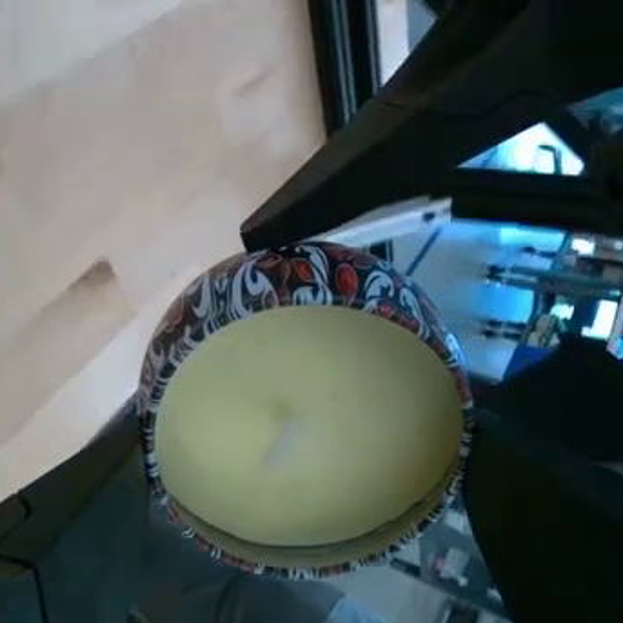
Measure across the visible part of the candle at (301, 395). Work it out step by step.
Actual size ≈ 6.0 cm
Edge pixels: (274, 251), (335, 572)
Size in the image = √((335 − 274)² + (572 − 251)²) = 327 px
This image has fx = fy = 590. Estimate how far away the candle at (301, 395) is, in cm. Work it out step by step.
Distance from the camera = focal length × actual size / size in the image = 590 × 6.0 / 327 = 10.8 cm
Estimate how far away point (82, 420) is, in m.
0.340
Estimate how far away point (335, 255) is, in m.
0.099
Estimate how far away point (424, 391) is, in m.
0.101
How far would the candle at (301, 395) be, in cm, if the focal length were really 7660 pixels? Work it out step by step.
Distance from the camera = focal length × actual size / size in the image = 7660 × 6.0 / 327 = 140.6 cm
